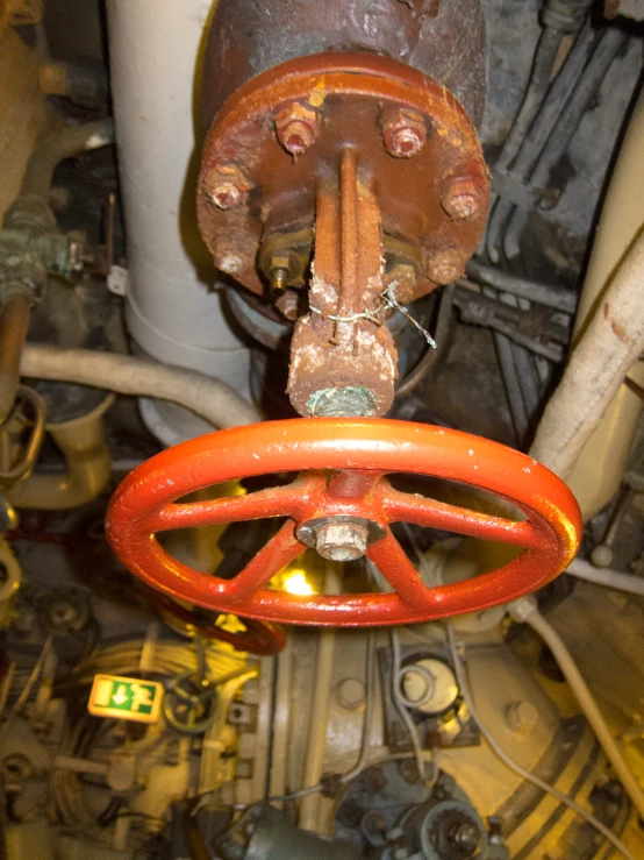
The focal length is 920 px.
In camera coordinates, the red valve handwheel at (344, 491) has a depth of 73.0 centimeters.
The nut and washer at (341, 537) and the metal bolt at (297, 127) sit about 33.2 centimeters from each other.
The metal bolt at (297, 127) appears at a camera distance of 74.8 centimeters.
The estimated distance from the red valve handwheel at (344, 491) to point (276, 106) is 31.6 centimeters.
